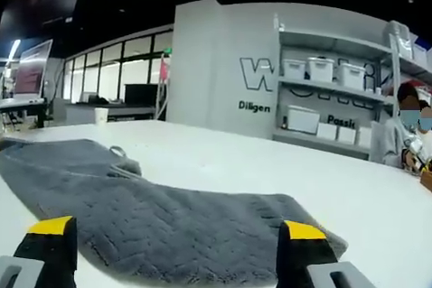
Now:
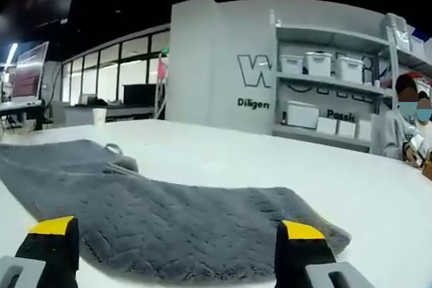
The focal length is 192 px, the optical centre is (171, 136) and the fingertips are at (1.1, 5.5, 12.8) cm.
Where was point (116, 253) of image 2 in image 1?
[122, 257]
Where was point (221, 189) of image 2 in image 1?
[223, 194]
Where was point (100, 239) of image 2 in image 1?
[107, 243]
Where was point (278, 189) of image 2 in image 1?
[278, 195]
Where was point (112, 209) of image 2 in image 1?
[118, 214]
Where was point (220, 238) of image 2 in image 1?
[222, 244]
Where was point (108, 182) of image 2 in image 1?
[113, 186]
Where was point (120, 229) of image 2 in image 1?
[127, 234]
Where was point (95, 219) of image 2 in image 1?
[101, 224]
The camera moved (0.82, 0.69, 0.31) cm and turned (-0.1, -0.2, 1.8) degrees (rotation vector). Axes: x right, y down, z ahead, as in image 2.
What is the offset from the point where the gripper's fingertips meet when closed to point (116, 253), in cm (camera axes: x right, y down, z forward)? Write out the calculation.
Match in image 1: (122, 257)
Lens distortion: too large to triangulate
Estimated depth ≈ 13.5 cm
Right of the camera ≈ -4.7 cm
Down from the camera ≈ 9.8 cm
From the fingertips = (right, down, depth) - fingertips = (-4.7, 9.8, 13.5) - (1.1, 5.5, 12.8) = (-5.8, 4.3, 0.7) cm
Between the fingers? no
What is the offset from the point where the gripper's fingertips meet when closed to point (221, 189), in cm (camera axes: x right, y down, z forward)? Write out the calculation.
Match in image 1: (223, 194)
Lens distortion: small
Without the rotation = (223, 194) rotated by (0.1, 0.2, -1.8) degrees = (225, 192)
Disparity in x = 225 - 221 = 4 px, too small to triangulate
Estimated depth ≈ 27.7 cm
Right of the camera ≈ 7.6 cm
Down from the camera ≈ 8.0 cm
From the fingertips = (right, down, depth) - fingertips = (7.6, 8.0, 27.7) - (1.1, 5.5, 12.8) = (6.5, 2.5, 14.9) cm
Between the fingers? no
